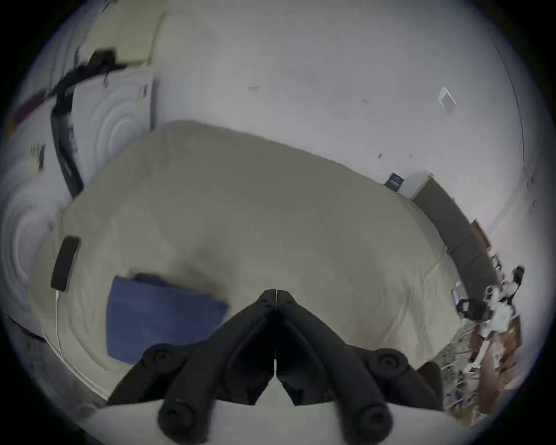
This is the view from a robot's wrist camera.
Question: Along the viewing direction, how far away is point (310, 84)? Roughly is fine. Spell it out.
Answer: seven hundred four millimetres

Question: What's the additional depth of point (371, 255) compared with point (355, 276)? Roughly is fine. Spell it out.
Answer: eighty-one millimetres

Question: depth of point (192, 213)
Roughly is fine. Spell it out.
Answer: three hundred sixty-seven millimetres

Question: How much more distant than point (210, 308) is point (308, 150)? Roughly is fine. Spell it out.
Answer: seven hundred seventy-four millimetres

Question: I want to know how far point (355, 276) is from point (371, 255). Roughly is fine. Spell it out.
Answer: one hundred thirty-four millimetres

Question: Could you estimate how far point (185, 238) is from the camera? Roughly is fine. Spell it out.
Answer: three hundred nineteen millimetres

